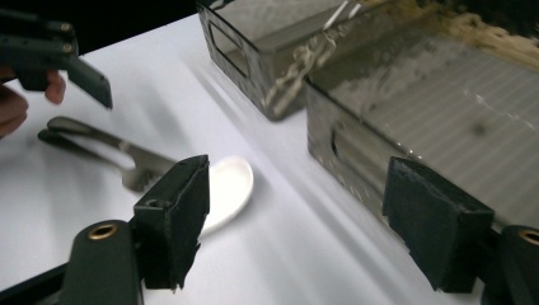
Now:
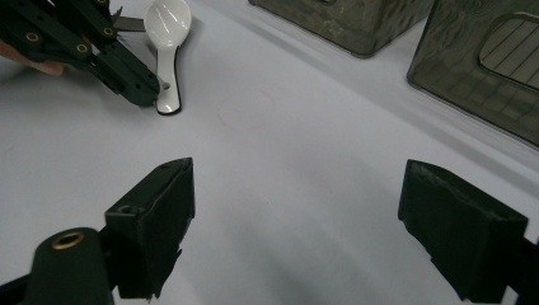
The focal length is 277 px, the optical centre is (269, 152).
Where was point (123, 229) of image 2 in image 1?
on the gripper
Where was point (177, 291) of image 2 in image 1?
out of view
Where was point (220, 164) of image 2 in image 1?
out of view
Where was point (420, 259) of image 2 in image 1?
out of view
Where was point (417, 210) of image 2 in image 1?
on the gripper
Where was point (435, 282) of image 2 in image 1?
out of view
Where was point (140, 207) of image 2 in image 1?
on the gripper
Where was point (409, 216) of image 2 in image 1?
on the gripper
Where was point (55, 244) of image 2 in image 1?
on the gripper
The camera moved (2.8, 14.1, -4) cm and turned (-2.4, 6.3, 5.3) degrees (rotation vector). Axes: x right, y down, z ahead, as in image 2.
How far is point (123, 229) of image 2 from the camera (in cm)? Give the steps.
Same point in image 1: it moves with the camera, so can't triangulate
Depth ≈ 6.1 cm
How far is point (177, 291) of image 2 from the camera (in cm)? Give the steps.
Same point in image 1: out of view, so can't triangulate
Depth ≈ 12.6 cm
